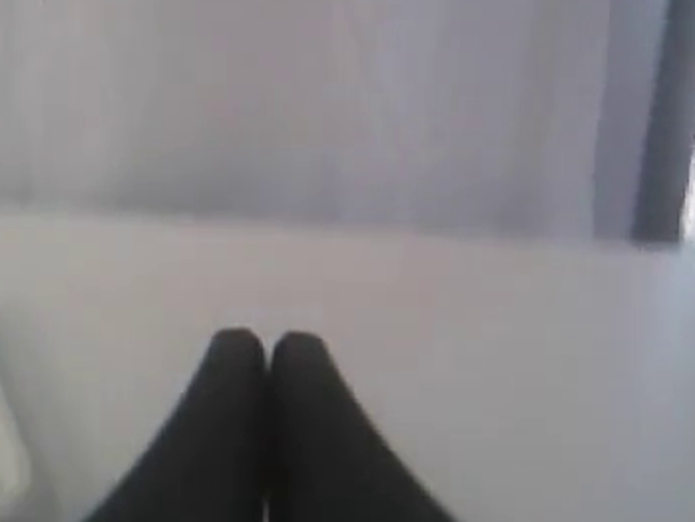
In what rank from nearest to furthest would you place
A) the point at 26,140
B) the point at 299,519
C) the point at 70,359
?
the point at 299,519, the point at 70,359, the point at 26,140

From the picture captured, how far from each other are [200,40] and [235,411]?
69.2 centimetres

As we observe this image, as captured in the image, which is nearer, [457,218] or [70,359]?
[70,359]

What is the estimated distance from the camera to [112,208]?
0.805 meters

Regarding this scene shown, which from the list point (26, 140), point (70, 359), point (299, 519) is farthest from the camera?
point (26, 140)

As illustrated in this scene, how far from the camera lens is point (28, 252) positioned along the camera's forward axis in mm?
685

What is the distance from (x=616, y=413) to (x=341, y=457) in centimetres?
50.0

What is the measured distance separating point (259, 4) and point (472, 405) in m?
0.361

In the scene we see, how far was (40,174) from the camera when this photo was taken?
78.9 centimetres

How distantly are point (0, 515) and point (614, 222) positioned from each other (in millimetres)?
572

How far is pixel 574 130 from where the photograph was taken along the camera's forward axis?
811 mm

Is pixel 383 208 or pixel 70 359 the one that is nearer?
pixel 70 359

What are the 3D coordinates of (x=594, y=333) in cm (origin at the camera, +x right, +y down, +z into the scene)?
(15.3, 4.4, 64.2)

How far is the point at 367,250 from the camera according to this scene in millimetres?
727

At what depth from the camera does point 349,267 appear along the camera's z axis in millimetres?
701

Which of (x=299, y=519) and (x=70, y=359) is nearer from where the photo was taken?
(x=299, y=519)

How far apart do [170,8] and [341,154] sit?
18.1 centimetres

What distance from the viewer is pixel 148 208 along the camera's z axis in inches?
31.77

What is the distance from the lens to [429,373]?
1.911 feet

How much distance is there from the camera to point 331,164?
0.803m

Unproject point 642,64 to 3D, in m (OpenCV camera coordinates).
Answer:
(0.232, -0.156, 0.795)

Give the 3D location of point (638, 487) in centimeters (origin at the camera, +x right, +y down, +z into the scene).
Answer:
(13.9, 10.8, 50.8)

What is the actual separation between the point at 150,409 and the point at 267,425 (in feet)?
1.468
